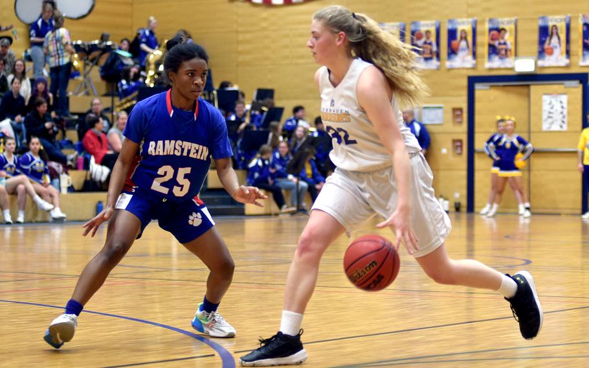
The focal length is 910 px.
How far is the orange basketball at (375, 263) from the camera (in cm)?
396.7
